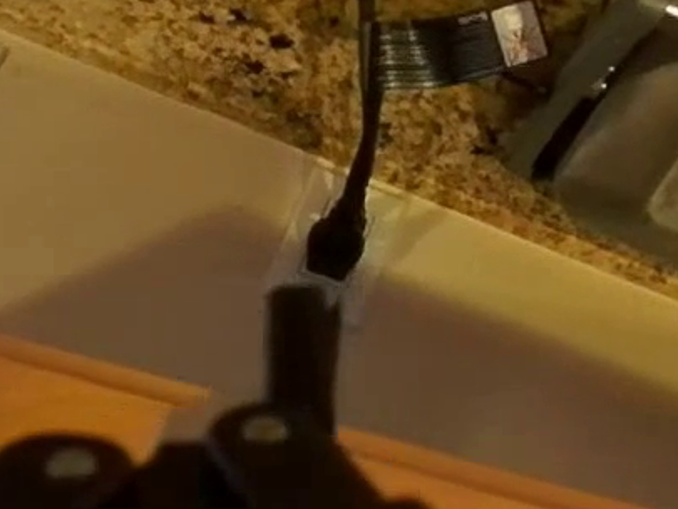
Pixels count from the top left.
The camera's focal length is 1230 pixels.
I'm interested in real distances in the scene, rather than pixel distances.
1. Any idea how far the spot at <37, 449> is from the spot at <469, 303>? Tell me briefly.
Around 0.718 m.
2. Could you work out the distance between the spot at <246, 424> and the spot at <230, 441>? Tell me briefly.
Approximately 0.003 m.
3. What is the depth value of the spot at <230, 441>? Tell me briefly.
0.121 m.
